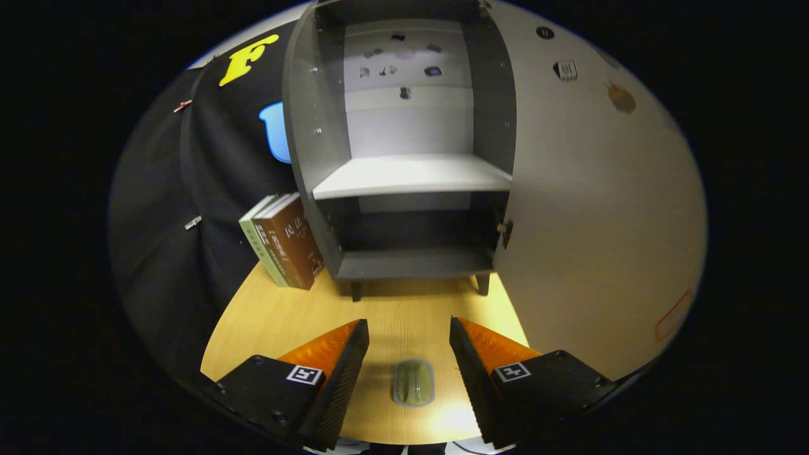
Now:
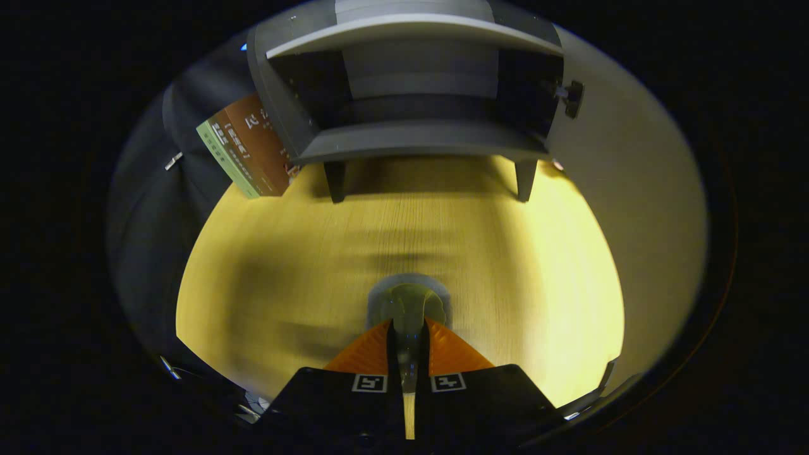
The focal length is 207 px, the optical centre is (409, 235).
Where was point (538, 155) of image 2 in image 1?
[490, 271]
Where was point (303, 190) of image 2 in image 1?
[327, 288]
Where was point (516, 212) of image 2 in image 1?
[479, 304]
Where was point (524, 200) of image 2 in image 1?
[485, 294]
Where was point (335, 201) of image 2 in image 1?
[354, 300]
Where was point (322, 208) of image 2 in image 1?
[344, 304]
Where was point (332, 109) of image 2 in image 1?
[349, 230]
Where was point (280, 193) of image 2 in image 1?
[308, 288]
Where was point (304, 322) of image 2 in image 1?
hidden
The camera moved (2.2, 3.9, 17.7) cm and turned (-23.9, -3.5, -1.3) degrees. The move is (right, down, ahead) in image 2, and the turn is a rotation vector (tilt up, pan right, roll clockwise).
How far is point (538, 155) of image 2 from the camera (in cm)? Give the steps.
In image 1: (490, 271)
Lens distortion: too large to triangulate
Depth: about 19.4 cm
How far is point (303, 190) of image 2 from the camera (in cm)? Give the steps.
In image 1: (327, 288)
Lens distortion: too large to triangulate
Depth: about 36.8 cm
